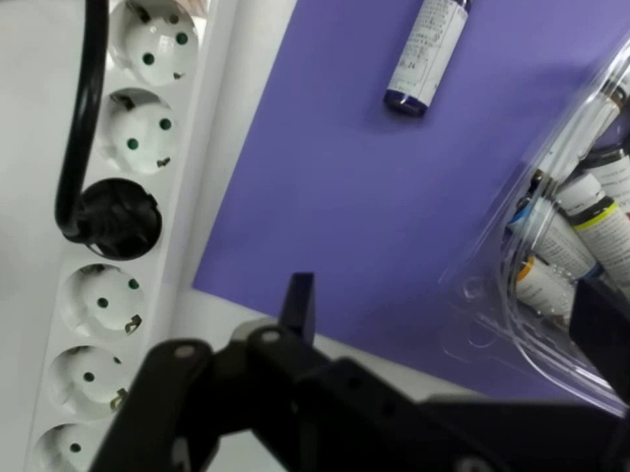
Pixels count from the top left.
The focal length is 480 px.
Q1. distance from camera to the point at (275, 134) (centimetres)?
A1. Somewhere near 26.8 centimetres.

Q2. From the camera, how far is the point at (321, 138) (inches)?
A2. 10.5 inches or so.

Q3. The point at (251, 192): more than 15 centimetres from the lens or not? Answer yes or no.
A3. Yes

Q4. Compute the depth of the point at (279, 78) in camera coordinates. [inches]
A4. It's about 10.4 inches away.

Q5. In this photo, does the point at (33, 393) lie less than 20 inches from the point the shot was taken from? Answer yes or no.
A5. Yes

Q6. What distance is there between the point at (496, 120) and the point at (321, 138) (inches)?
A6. I'd say 3.9 inches.

